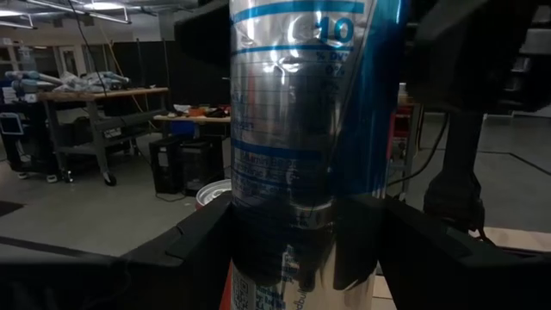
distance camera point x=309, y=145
roughly 2.8 inches
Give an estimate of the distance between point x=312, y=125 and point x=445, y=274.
roughly 1.8 inches
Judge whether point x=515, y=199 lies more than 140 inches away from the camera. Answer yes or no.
no
